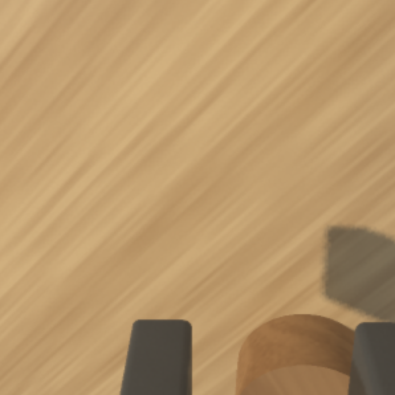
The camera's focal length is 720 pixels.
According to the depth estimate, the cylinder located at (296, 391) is nineteen centimetres from the camera.
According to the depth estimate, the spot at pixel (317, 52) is seventeen centimetres from the camera.
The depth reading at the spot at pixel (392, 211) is eighteen centimetres.
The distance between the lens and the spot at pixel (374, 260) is nineteen centimetres.
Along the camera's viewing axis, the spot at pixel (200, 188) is nineteen centimetres out.
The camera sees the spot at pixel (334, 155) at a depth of eighteen centimetres.
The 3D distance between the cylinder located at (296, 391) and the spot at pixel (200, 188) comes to six centimetres.
